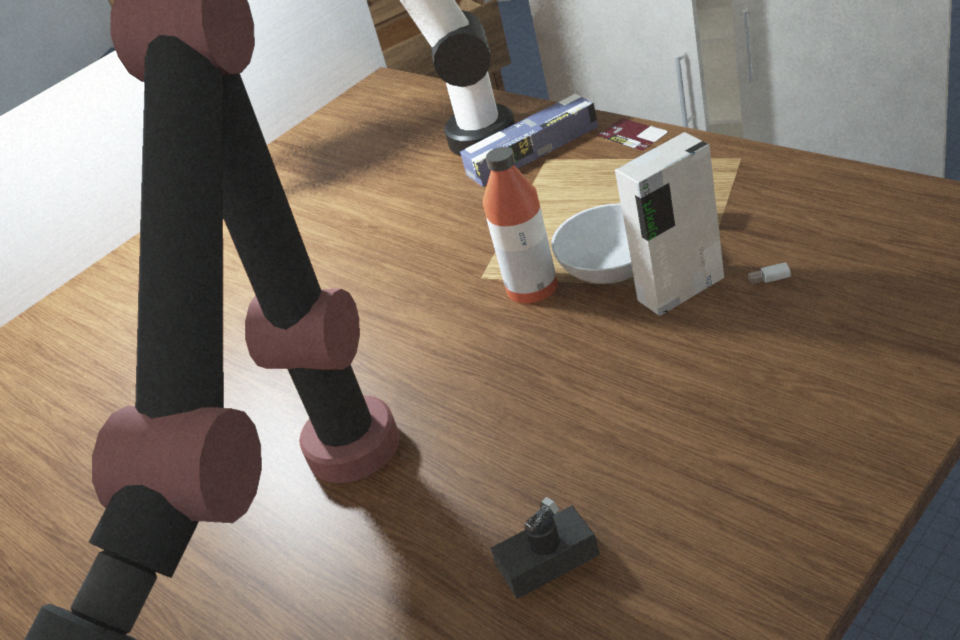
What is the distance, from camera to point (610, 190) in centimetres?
142.4

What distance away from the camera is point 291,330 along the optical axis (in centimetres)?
101.3

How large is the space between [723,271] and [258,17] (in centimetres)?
86.2

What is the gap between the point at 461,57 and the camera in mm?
1479

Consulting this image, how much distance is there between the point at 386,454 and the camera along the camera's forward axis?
111.6 cm

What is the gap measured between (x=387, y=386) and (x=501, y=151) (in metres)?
0.289

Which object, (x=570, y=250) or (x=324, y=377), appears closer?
(x=324, y=377)

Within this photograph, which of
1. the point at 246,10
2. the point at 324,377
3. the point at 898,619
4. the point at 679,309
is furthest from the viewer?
the point at 898,619

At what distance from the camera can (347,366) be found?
3.435ft

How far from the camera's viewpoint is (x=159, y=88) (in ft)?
2.689

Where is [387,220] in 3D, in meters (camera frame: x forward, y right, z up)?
(1.492, -0.126, 0.136)

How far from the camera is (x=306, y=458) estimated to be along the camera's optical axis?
1.118 m

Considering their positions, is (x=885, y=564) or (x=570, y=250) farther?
(x=570, y=250)

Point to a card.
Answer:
(632, 134)

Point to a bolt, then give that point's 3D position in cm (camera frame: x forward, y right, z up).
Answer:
(542, 514), at (93.7, 5.4, -16.7)

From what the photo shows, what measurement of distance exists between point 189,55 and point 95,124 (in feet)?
2.515

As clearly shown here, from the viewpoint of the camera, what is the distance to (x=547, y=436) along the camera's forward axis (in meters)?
1.103

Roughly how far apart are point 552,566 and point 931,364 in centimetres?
42.6

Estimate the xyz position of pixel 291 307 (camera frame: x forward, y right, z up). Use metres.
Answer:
(1.000, -0.172, 0.011)
